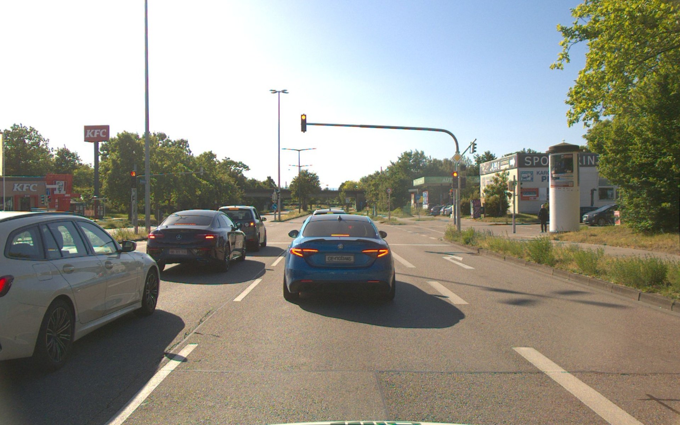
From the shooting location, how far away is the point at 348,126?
1156 inches

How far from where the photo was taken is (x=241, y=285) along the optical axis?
447 inches

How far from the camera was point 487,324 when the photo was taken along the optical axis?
7.85m

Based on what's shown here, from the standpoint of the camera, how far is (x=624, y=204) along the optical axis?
20866mm

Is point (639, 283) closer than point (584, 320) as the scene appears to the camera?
No

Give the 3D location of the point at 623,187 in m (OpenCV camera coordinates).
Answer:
(10.24, -0.76, 21.03)

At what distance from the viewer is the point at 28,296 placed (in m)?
4.93

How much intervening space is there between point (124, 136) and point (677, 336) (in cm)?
7545

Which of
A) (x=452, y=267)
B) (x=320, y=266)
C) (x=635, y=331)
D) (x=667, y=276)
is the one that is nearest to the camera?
(x=635, y=331)

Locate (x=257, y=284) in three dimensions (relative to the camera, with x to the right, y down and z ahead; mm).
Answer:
(-1784, 1449, 11585)

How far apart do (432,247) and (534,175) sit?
40.0 m

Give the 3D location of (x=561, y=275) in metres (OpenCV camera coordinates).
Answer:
(5.25, 1.54, 13.89)

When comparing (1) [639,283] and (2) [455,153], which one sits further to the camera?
(2) [455,153]

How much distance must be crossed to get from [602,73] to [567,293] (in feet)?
32.6

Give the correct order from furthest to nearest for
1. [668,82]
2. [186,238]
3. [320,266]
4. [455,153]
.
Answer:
[455,153], [668,82], [186,238], [320,266]

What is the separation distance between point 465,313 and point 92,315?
5.18m

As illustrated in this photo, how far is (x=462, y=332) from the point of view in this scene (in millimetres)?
7317

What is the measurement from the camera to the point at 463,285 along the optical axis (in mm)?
11762

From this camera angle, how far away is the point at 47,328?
5.18 m

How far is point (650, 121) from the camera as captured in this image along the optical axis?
18666 mm

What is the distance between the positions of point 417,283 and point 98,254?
6948mm

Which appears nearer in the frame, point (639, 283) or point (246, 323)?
point (246, 323)

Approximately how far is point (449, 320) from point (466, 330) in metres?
0.60
